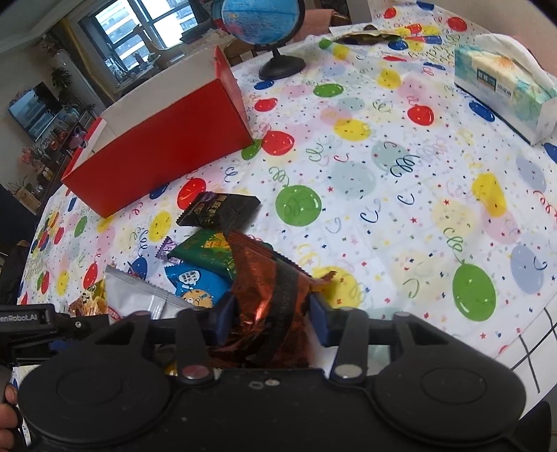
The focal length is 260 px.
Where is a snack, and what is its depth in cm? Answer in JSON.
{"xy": [213, 211], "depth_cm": 23.5}
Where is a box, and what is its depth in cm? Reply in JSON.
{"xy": [182, 120], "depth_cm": 26.8}
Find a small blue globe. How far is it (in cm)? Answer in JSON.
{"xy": [261, 22], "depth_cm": 31.4}
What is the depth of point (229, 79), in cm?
33.0
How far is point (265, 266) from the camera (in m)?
0.126
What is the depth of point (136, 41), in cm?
312.0
